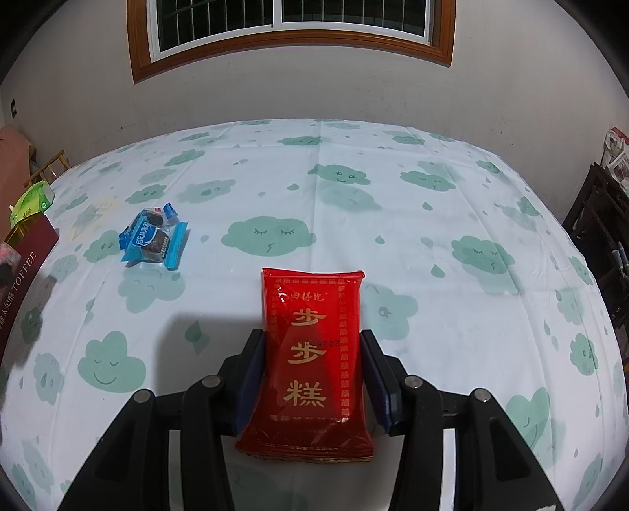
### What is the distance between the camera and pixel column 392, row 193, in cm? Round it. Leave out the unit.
22

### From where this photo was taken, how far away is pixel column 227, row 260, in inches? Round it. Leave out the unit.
7

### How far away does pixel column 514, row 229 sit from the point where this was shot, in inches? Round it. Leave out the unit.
8

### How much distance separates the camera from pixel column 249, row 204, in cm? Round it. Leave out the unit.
21

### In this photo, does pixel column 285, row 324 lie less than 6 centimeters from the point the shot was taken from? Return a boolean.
False

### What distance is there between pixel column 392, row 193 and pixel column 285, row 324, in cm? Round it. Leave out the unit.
18

